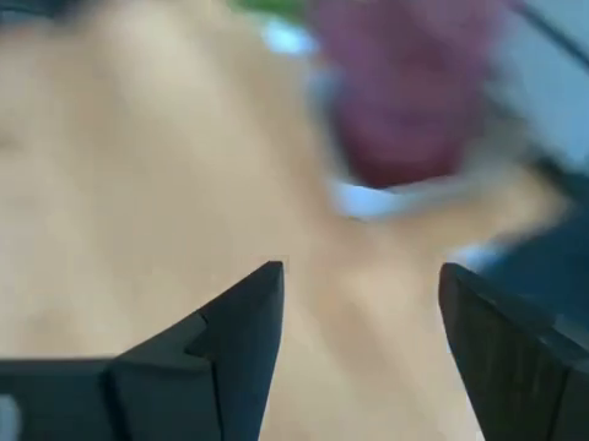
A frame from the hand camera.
dist the spot at pixel (x=20, y=266) to the spot at pixel (x=314, y=109) (millimeters): 337
nearest to cam (the spot at pixel (x=20, y=266)|the spot at pixel (x=277, y=387)): spot at pixel (x=277, y=387)
lens-to-spot at pixel (x=98, y=115) distance (millimeters): 480
